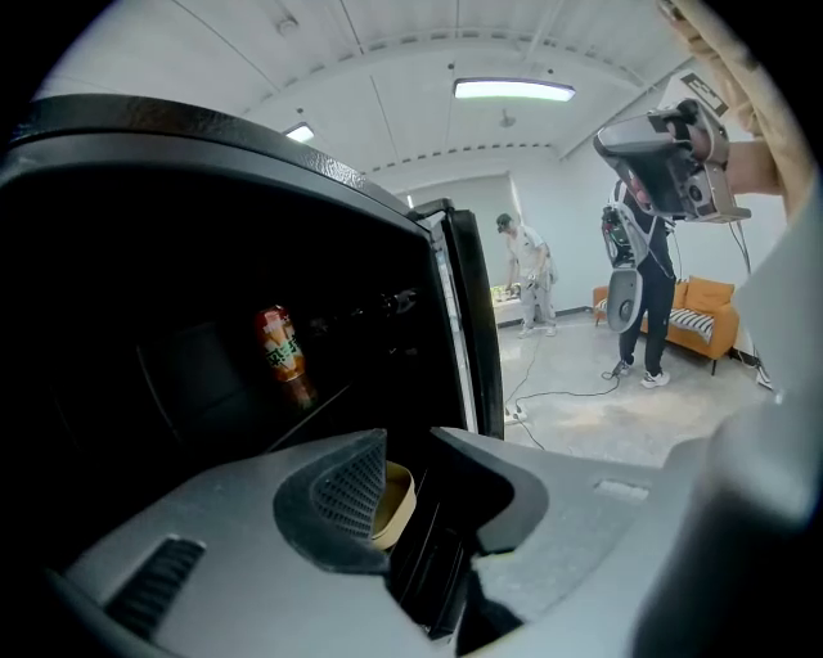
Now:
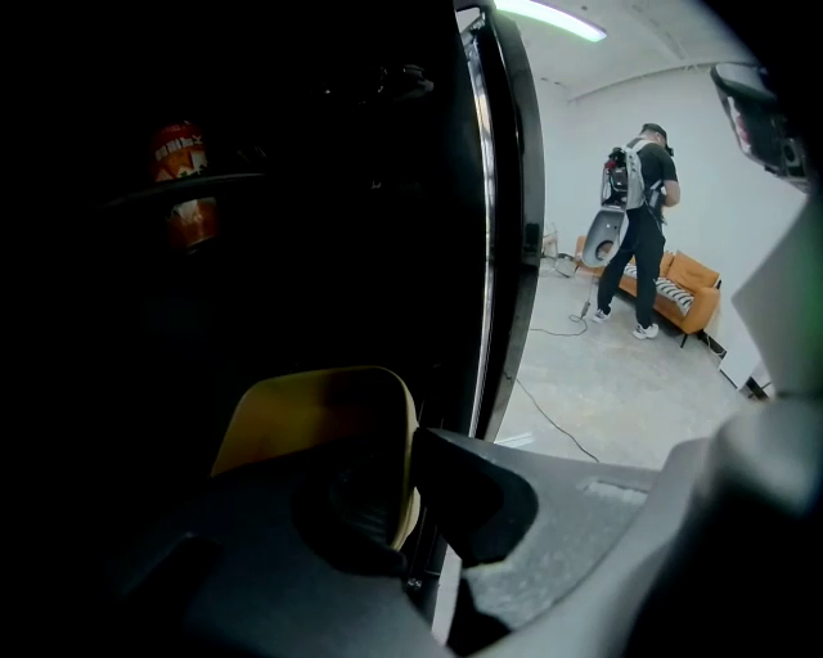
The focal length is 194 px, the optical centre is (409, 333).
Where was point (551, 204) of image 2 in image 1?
[562, 262]
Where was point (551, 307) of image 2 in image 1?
[574, 367]
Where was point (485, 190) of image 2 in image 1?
[455, 350]
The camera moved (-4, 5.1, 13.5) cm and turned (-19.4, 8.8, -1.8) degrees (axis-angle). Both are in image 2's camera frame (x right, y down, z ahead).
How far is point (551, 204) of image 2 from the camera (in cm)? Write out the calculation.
Same point in image 1: (562, 262)
Lens distortion: too large to triangulate
Depth ~ 242.6 cm
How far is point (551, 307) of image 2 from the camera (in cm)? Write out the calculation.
Same point in image 1: (574, 367)
Lens distortion: too large to triangulate
Depth ~ 154.8 cm
